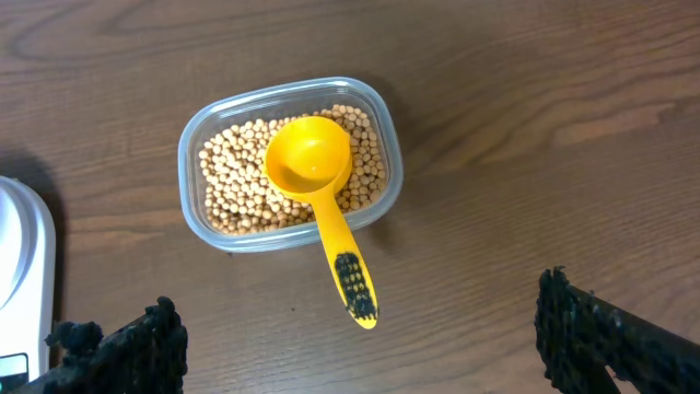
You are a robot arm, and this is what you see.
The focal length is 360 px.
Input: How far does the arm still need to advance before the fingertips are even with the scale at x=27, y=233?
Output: around 182 mm
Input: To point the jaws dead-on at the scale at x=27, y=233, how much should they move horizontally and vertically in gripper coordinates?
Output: 270 mm to the left, 81 mm down
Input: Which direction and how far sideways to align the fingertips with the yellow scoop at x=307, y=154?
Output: 32 mm to the left
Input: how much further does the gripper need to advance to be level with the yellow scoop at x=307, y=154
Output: around 199 mm
